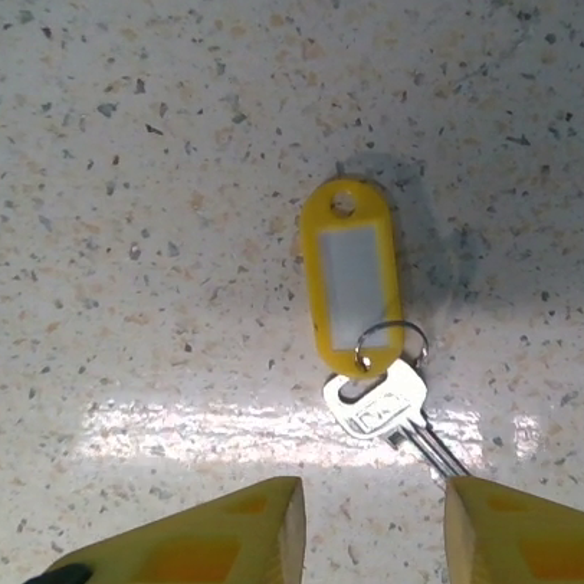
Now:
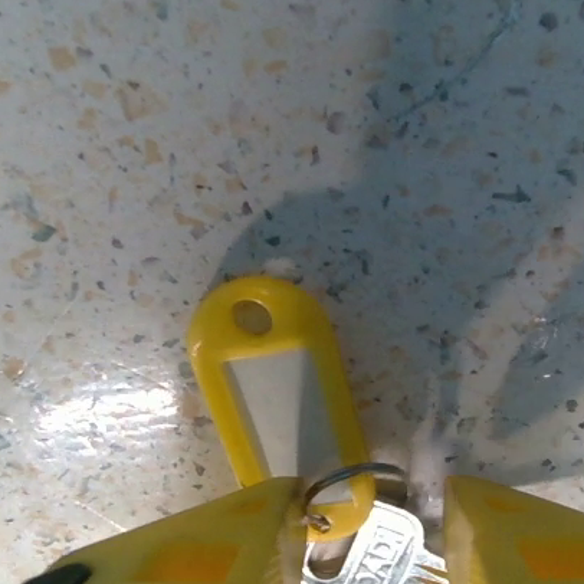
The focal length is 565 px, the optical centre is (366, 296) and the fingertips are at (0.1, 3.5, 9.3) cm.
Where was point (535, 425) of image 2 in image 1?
[518, 306]
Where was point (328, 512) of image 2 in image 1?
[371, 354]
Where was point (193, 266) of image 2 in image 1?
[319, 153]
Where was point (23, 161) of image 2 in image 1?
[240, 75]
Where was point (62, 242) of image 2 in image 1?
[248, 125]
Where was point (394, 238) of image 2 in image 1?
[443, 155]
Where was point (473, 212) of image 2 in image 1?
[493, 146]
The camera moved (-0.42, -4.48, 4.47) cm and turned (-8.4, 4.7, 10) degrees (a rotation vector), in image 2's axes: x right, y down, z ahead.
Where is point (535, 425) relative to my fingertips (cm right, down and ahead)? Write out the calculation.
Same point in image 1: (518, 306)
Lens distortion: small
With the camera's turn undone = (518, 306) rotated by (8.4, -4.7, -10) degrees = (463, 201)
Disparity in y = 201 - 425 = -224 px
Pixels from centre = 201 - 296 = -95 px
Depth = (focal length * move down - pixels from centre * move ahead) / disparity = (565 * (-4.48) - (-95) * 4.47) / (-224) = (-2531.2 - (-424.65)) / (-224) = -2106.55 / (-224) = 9.4 cm
Right of the camera = (x - centre x) * depth / focal length = (535 - 366) * 9.4 / 565 = 2.8 cm
Down from the camera = (y - centre y) * depth / focal length = (425 - 296) * 9.4 / 565 = 2.1 cm
From the fingertips = (right, down, depth) - fingertips = (2.8, 2.1, 9.4) - (0.1, 3.5, 9.3) = (2.7, -1.4, 0.1) cm
Would the fingertips close on that exact spot? maybe
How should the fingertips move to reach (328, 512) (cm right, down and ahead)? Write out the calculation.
Same point in image 1: (371, 354)
Lens distortion: small
With the camera's turn undone = (371, 354) rotated by (8.4, -4.7, -10) degrees = (328, 274)
Disparity in y = 274 - 512 = -238 px
Pixels from centre = 274 - 296 = -22 px
Depth = (focal length * move down - pixels from centre * move ahead) / disparity = (565 * (-4.48) - (-22) * 4.47) / (-238) = (-2531.2 - (-98.34)) / (-238) = -2432.86 / (-238) = 10.2 cm
Right of the camera = (x - centre x) * depth / focal length = (328 - 366) * 10.2 / 565 = -0.7 cm
Down from the camera = (y - centre y) * depth / focal length = (512 - 296) * 10.2 / 565 = 3.9 cm
From the fingertips = (right, down, depth) - fingertips = (-0.7, 3.9, 10.2) - (0.1, 3.5, 9.3) = (-0.8, 0.4, 0.9) cm
Would the fingertips close on that exact spot? maybe
